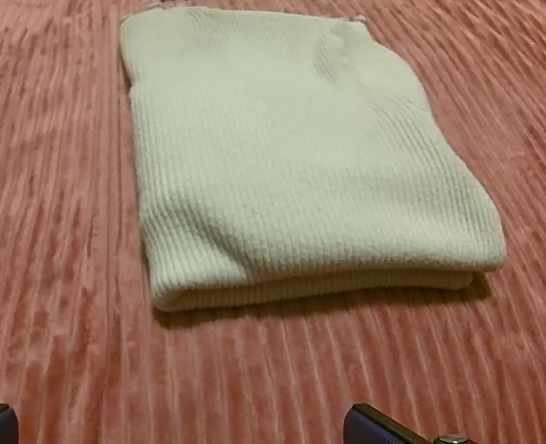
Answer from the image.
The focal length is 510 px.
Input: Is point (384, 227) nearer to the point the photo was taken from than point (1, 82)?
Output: Yes.
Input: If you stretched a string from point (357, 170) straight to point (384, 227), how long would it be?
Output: Approximately 37mm.
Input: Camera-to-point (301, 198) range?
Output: Approximately 260mm.
